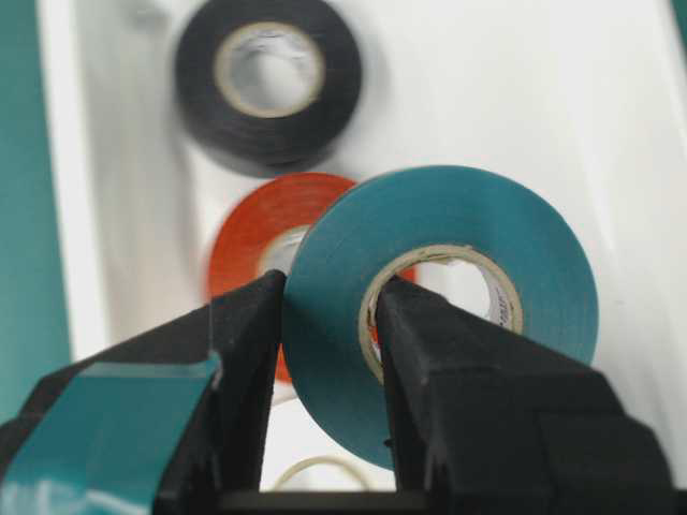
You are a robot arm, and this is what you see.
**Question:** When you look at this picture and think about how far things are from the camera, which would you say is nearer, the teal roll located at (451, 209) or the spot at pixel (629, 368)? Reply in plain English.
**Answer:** The teal roll located at (451, 209), by the look of it.

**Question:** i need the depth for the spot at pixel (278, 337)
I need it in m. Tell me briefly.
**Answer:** 0.147 metres or so.

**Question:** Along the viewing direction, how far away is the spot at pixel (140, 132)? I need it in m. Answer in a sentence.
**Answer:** It's 0.257 metres away.

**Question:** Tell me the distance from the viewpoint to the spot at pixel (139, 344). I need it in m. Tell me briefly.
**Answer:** Estimated at 0.101 metres.

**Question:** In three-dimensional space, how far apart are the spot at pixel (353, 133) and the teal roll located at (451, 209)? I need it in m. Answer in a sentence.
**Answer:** I'd say 0.123 metres.

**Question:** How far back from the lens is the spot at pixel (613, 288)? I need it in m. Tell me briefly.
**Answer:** Maybe 0.276 metres.

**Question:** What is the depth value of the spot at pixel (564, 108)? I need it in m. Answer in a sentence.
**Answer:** It's about 0.287 metres away.

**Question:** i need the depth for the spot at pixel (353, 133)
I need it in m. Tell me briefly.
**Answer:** Around 0.272 metres.

